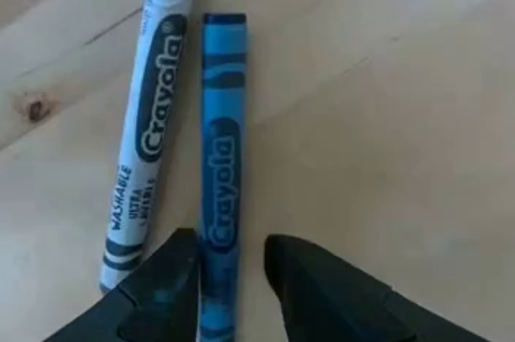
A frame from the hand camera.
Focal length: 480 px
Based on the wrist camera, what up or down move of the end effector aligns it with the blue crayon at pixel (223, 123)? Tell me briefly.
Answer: Should be 0.033 m up.
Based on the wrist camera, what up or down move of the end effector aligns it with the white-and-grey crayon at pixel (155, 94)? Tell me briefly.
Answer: Should be 0.039 m up.
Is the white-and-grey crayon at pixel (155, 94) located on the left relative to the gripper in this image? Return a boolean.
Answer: True
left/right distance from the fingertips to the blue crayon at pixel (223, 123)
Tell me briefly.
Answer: For the blue crayon at pixel (223, 123): 0.006 m left.
